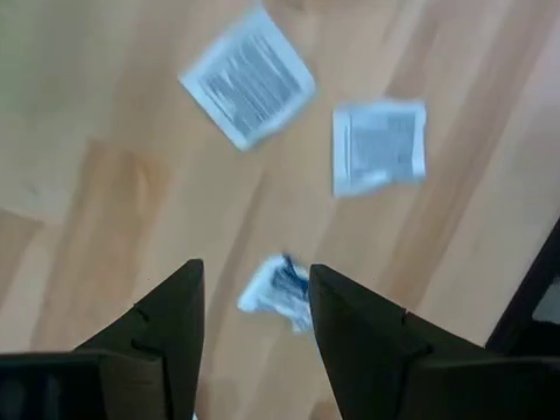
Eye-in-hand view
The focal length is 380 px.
Could you tell me the side and height adjustment to line the gripper up with the small blue-and-white packet? Give it in millimeters.
right 19, down 64
